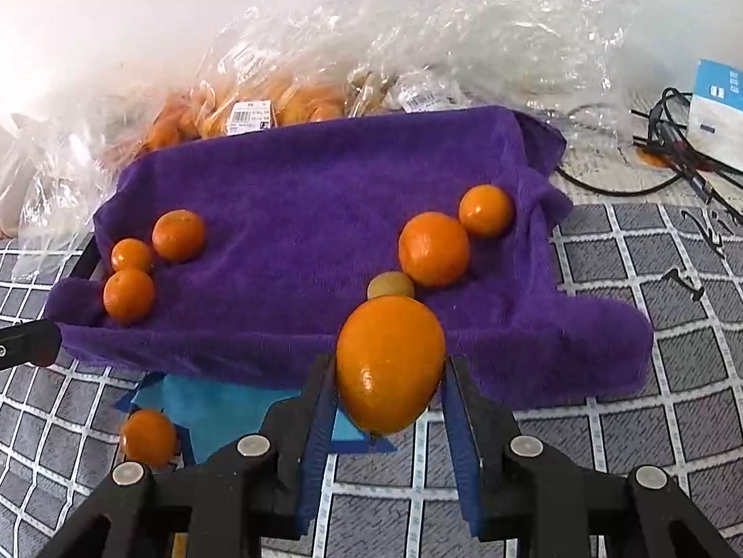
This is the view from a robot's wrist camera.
> How wide should I open the fingers to get around the smooth orange fruit at (390, 345)? A rough figure will do.
0.03 m.
> Determine whether the smooth orange fruit at (390, 345) or the blue-white box is closer to the camera.
The smooth orange fruit.
> What's the camera's distance to the purple towel? A rough figure will do.
0.30 m.
